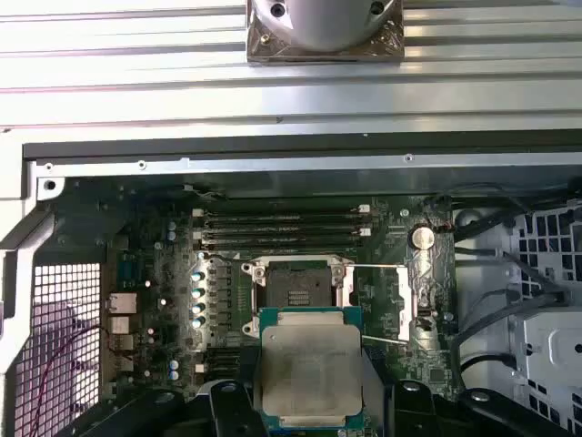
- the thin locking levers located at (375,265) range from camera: 327 mm
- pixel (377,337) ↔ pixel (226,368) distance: 137 mm
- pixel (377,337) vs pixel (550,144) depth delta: 139 mm
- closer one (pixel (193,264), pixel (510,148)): Pixel (510,148)
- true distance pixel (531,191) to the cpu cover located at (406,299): 152 mm
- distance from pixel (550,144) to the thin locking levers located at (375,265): 174 mm
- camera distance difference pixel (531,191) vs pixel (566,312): 82 mm
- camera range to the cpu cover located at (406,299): 315 mm
